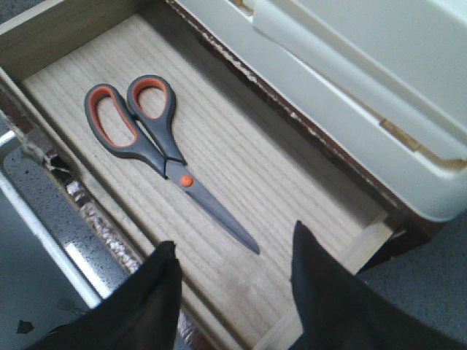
From the camera's perspective, if the gripper moves sideways to knock the scissors at (164, 158) aside, is the gripper side farthest from the scissors at (164, 158) its left or right?
right
If a crop mistakenly cut the part of the drawer at (63, 47) out of the photo, which half was kept, right or left?
right
